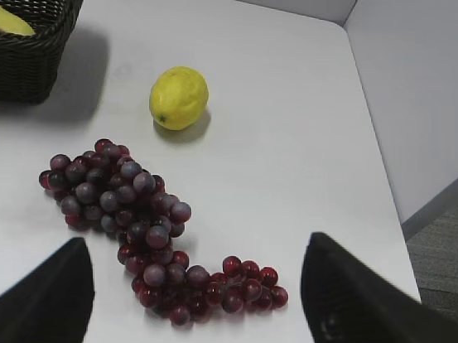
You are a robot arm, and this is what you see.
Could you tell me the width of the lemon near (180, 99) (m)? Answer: To fit around the lemon near (180, 99), the fingers should spread 0.059 metres.
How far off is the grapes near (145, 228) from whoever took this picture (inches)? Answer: From the viewpoint of this photo, the grapes near (145, 228) is 12.2 inches away.
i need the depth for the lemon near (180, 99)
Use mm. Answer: The lemon near (180, 99) appears at a camera distance of 398 millimetres.
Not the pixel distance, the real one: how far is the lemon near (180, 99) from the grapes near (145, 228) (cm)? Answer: From the lemon near (180, 99) to the grapes near (145, 228) it is 14.8 centimetres.
